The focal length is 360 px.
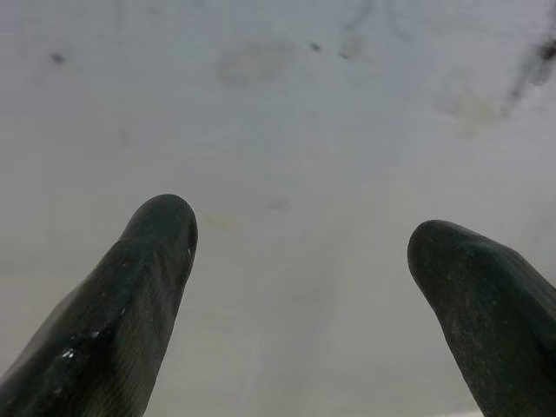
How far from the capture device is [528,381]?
0.199ft

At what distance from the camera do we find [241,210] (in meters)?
0.434

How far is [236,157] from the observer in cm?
39.8

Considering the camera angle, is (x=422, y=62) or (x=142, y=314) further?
(x=422, y=62)

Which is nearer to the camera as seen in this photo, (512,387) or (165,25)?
(512,387)

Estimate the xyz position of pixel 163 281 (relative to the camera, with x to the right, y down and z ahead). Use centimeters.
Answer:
(-2.5, 1.6, 7.5)

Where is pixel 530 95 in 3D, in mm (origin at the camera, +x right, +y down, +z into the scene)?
(309, -138, 438)

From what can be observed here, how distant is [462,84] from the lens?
412mm

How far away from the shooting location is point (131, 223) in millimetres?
84

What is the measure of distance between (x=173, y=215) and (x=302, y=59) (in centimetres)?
31.5

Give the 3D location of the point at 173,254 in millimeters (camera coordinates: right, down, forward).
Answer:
(-25, 11, 82)

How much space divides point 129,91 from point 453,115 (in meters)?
0.366

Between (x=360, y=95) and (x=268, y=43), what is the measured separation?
0.117 metres

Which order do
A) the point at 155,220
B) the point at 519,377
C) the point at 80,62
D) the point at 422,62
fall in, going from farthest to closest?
the point at 422,62, the point at 80,62, the point at 155,220, the point at 519,377

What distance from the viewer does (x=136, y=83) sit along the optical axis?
337 mm

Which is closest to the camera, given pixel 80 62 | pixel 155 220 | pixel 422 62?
pixel 155 220

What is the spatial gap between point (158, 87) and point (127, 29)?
0.055 meters

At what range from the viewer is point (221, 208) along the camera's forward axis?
1.398 ft

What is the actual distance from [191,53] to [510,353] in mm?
346

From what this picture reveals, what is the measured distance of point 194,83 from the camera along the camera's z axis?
1.146ft

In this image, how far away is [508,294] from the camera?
6.6cm

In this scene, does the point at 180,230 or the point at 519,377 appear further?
the point at 180,230
